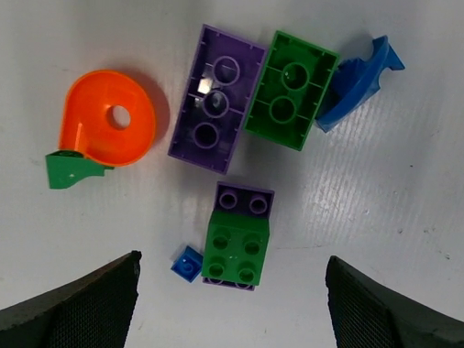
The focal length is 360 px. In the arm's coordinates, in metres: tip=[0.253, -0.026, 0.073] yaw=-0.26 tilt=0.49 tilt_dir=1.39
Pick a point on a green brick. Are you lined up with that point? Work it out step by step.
Green brick: pixel (298, 70)
Where the gripper would land: (237, 230)
Gap right in the image ≈ 0.028 m
Gap up in the image ≈ 0.075 m
Image right, in the arm's axes = (cos(yaw), sin(yaw)) = (cos(-0.26), sin(-0.26)) = (0.966, -0.257)
Image up, in the arm's axes = (-sin(yaw), cos(yaw)) = (0.257, 0.966)
Move = gap right × image right + gap up × image up = 0.028 × (0.966, -0.257) + 0.075 × (0.257, 0.966) = (0.046, 0.065) m
Goal = tip + move = (0.253, -0.026) + (0.046, 0.065) = (0.299, 0.039) m
Length of the move = √(0.046² + 0.065²) = 0.080 m
Lined up (within 0.02 m)? 0.080 ≥ 0.02, so no
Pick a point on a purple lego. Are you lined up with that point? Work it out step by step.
Purple lego: pixel (226, 66)
Where the gripper would land: (237, 230)
Gap right in the image ≈ -0.007 m
Gap up in the image ≈ 0.076 m
Image right, in the arm's axes = (cos(yaw), sin(yaw)) = (cos(-0.26), sin(-0.26)) = (0.966, -0.257)
Image up, in the arm's axes = (-sin(yaw), cos(yaw)) = (0.257, 0.966)
Move = gap right × image right + gap up × image up = -0.007 × (0.966, -0.257) + 0.076 × (0.257, 0.966) = (0.013, 0.075) m
Goal = tip + move = (0.253, -0.026) + (0.013, 0.075) = (0.266, 0.049) m
Length of the move = √(0.013² + 0.075²) = 0.076 m
Lined up (within 0.02 m)? 0.076 ≥ 0.02, so no
